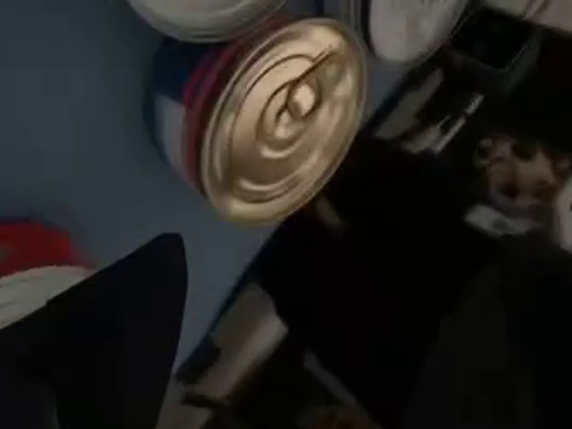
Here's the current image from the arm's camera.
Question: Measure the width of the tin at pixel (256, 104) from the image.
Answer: 3.5 inches

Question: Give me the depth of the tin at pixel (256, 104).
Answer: 7.8 inches

